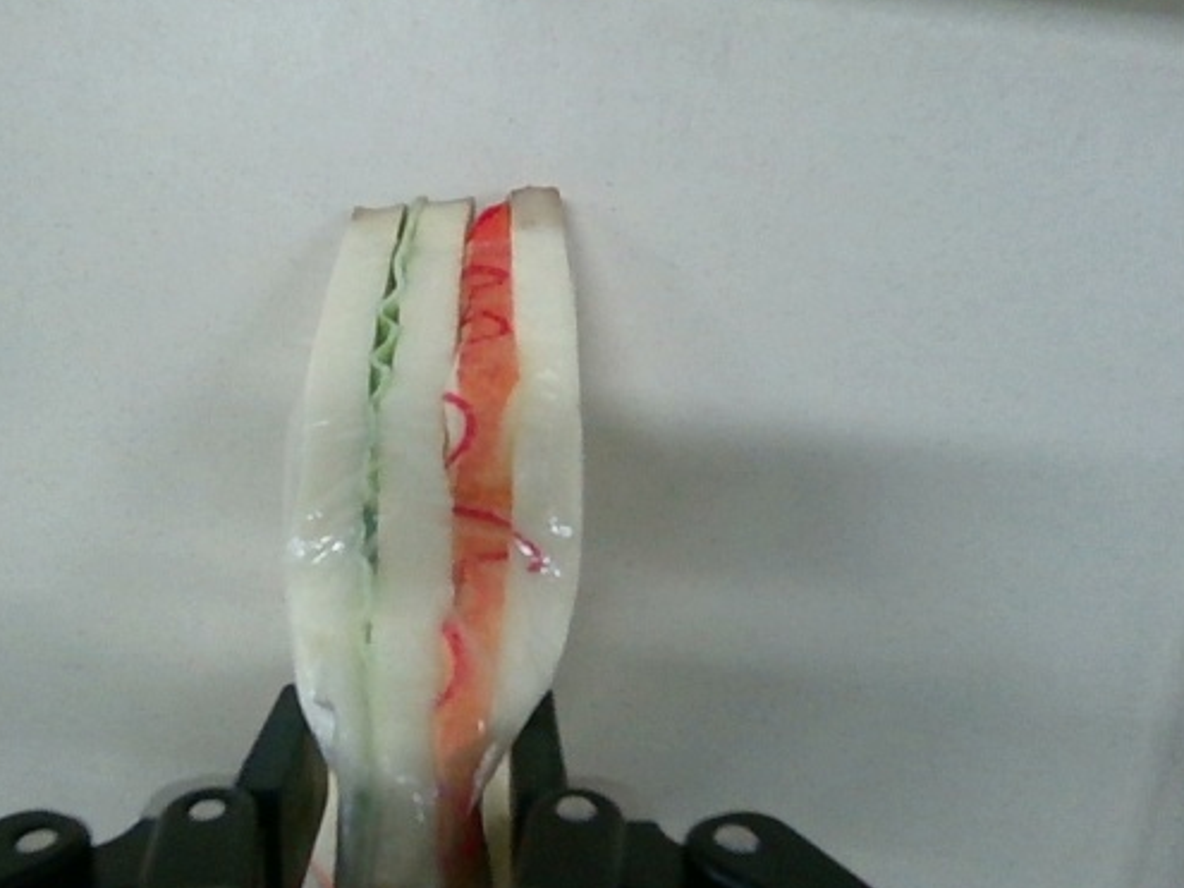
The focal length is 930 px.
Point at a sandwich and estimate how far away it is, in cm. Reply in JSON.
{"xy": [436, 496], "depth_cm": 14.0}
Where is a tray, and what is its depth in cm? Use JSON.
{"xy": [912, 329], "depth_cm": 20.2}
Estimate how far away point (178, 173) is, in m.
0.204
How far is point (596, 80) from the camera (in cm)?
19.6
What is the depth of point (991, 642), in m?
0.215
